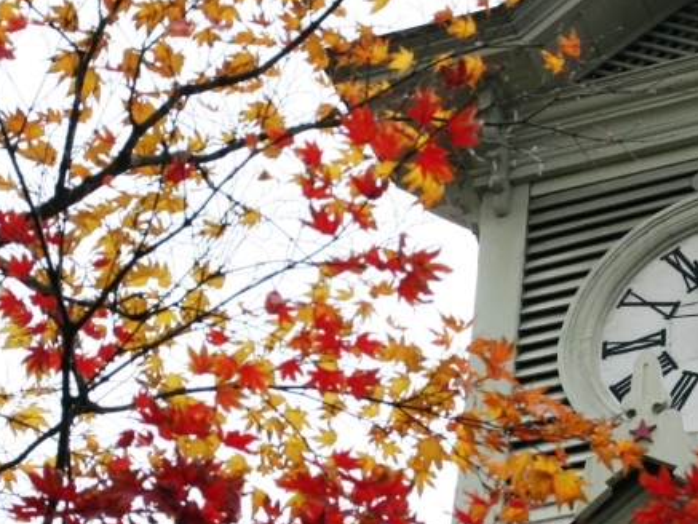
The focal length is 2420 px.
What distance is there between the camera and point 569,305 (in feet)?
56.6

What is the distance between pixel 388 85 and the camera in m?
12.0

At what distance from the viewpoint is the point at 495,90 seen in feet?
58.1

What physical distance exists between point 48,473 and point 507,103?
7.82 metres

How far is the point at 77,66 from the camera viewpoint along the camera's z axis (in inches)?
405

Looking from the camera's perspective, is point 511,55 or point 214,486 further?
point 511,55

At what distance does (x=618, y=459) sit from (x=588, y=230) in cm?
470

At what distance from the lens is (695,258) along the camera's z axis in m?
17.1

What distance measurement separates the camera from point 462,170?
18.4 m

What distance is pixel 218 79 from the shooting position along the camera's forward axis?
1096cm

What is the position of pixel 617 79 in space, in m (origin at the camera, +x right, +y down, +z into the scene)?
(1.72, -1.17, 15.46)

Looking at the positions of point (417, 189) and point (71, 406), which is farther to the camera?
point (417, 189)

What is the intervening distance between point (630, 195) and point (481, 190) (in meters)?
1.17

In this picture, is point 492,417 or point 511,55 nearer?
point 492,417

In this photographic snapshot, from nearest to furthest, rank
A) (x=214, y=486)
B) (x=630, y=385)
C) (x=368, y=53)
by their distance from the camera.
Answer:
(x=214, y=486), (x=368, y=53), (x=630, y=385)

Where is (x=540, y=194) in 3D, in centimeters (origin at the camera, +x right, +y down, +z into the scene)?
(144, -51, 1811)

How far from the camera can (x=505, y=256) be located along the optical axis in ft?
58.4

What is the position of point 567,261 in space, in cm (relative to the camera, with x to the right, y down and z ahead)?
(160, -1, 1762)

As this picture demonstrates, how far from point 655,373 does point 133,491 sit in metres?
5.93

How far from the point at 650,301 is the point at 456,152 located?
185 cm

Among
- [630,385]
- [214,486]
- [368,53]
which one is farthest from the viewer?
[630,385]

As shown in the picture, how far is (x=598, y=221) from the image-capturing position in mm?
17758

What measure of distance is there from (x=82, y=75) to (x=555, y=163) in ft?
27.5
